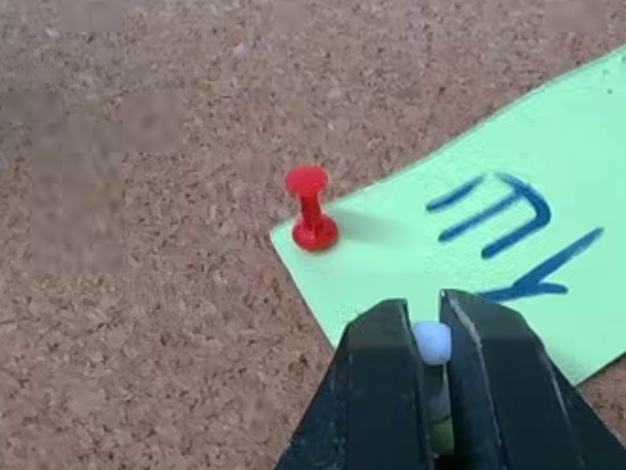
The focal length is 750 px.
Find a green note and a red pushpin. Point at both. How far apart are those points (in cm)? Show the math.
Green note: at (591, 218), depth ≈ 12.1 cm
Red pushpin: at (312, 210), depth ≈ 12.1 cm
Offset across the image ≈ 4.5 cm
Depth offset = 12.1 − 12.1 = 0.0 cm
Total distance = √(offset across the image² + depth offset²) = √(4.5² + 0.0²) = 4.5 cm
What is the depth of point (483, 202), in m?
0.127
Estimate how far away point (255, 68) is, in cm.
16.2
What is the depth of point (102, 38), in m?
0.179
